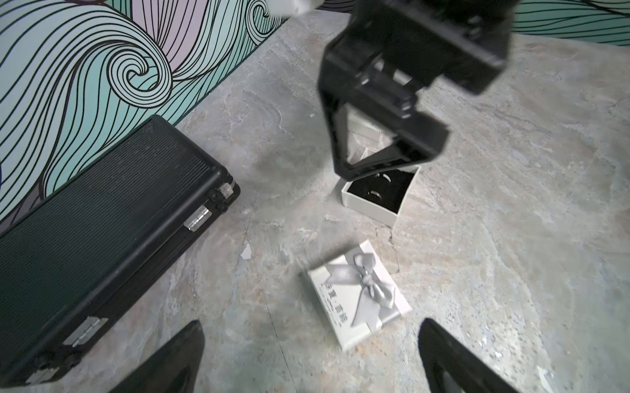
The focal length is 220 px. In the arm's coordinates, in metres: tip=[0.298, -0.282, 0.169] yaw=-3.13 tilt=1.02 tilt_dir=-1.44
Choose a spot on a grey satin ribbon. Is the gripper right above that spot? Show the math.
Grey satin ribbon: at (377, 307)
Spot straight below the gripper: (337, 333)
Offset right in the image ≈ 0.038 m
Offset up in the image ≈ 0.020 m
Image right, in the arm's axes = (cos(yaw), sin(yaw)) = (cos(-3.13), sin(-3.13)) = (-1.000, -0.012)
Image up, in the arm's axes = (-sin(yaw), cos(yaw)) = (0.012, -1.000)
Move = offset right · image right + offset up · image up = 0.038 · (-1.000, -0.012) + 0.020 · (0.012, -1.000) = (-0.038, -0.020) m
Target = tip + move = (0.298, -0.282) + (-0.038, -0.020) = (0.260, -0.302) m
Distance to move = √((-0.038)² + (-0.020)²) = 0.043 m
Lined up (within 0.02 m)? 0.043 ≥ 0.02, so no
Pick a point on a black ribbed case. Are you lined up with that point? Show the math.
Black ribbed case: at (86, 252)
Spot straight below the gripper: (337, 333)
Offset right in the image ≈ -0.292 m
Offset up in the image ≈ 0.080 m
Image right, in the arm's axes = (cos(yaw), sin(yaw)) = (cos(-3.13), sin(-3.13)) = (-1.000, -0.012)
Image up, in the arm's axes = (-sin(yaw), cos(yaw)) = (0.012, -1.000)
Move = offset right · image right + offset up · image up = -0.292 · (-1.000, -0.012) + 0.080 · (0.012, -1.000) = (0.293, -0.076) m
Target = tip + move = (0.298, -0.282) + (0.293, -0.076) = (0.591, -0.358) m
Distance to move = √(0.293² + (-0.076)²) = 0.303 m
Lined up (within 0.02 m)? 0.303 ≥ 0.02, so no
